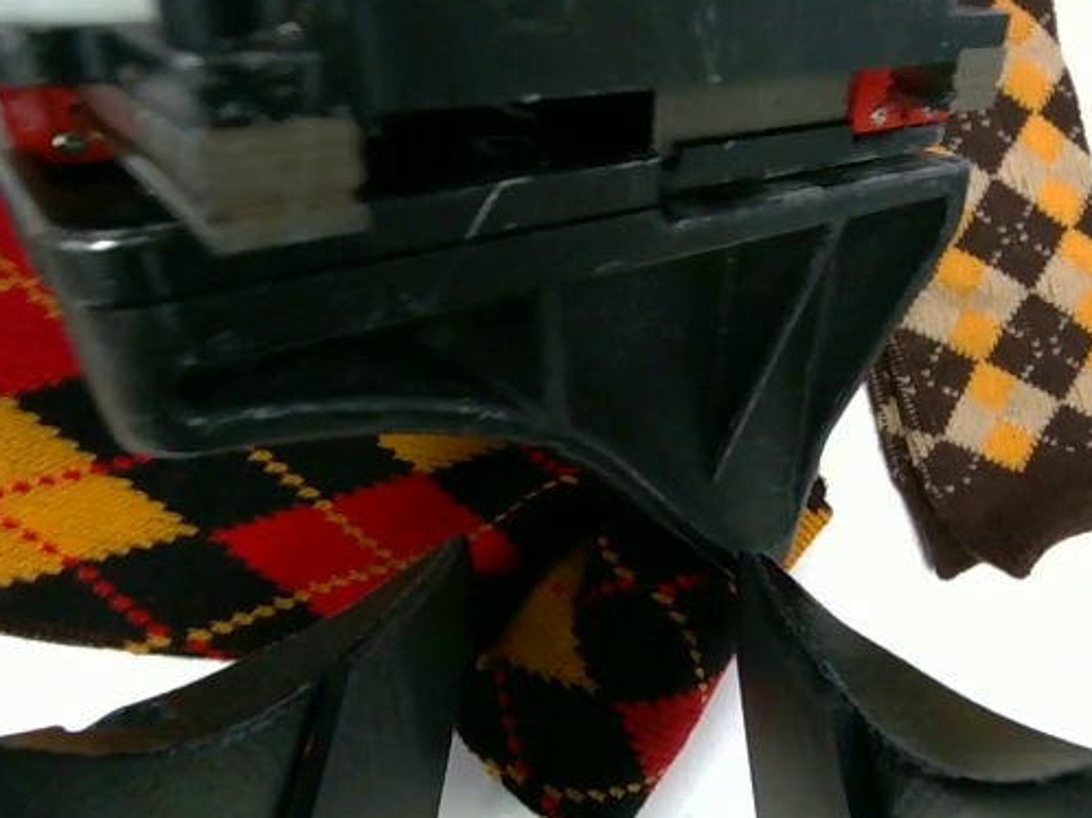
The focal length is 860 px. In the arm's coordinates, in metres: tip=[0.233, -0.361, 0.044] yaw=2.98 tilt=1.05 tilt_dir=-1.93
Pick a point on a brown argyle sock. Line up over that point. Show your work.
Brown argyle sock: at (1031, 433)
Spot straight below the gripper: (594, 568)
Error right in the image ≈ 0.114 m
Error up in the image ≈ 0.035 m
Image right, in the arm's axes = (cos(yaw), sin(yaw)) = (cos(2.98), sin(2.98)) = (-0.987, 0.161)
Image up, in the arm's axes = (-sin(yaw), cos(yaw)) = (-0.161, -0.987)
Move = error right × image right + error up × image up = 0.114 × (-0.987, 0.161) + 0.035 × (-0.161, -0.987) = (-0.118, -0.016) m
Goal = tip + move = (0.233, -0.361) + (-0.118, -0.016) = (0.115, -0.377) m
Distance to move = √((-0.118)² + (-0.016)²) = 0.119 m
Lined up to begin with (within 0.02 m)? 0.119 ≥ 0.02, so no
